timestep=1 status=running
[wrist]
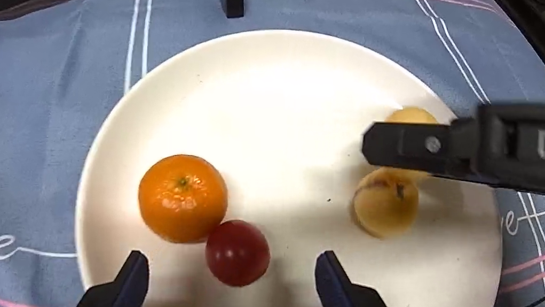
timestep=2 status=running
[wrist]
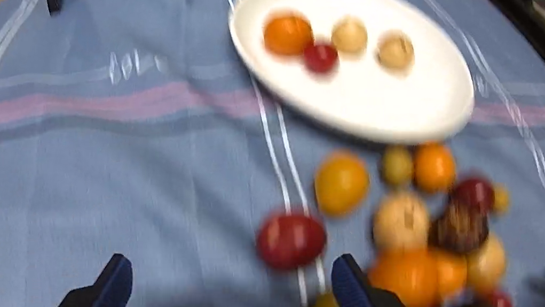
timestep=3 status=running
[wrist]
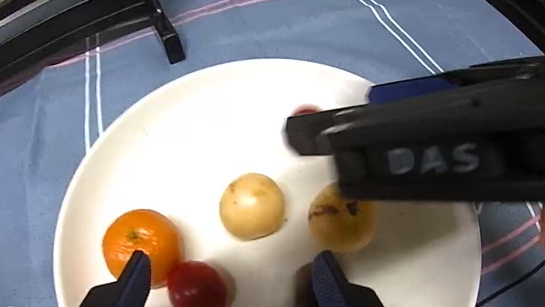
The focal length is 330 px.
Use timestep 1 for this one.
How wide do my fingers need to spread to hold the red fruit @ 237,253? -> 3.2 cm
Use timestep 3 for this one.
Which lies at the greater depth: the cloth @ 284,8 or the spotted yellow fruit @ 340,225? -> the cloth
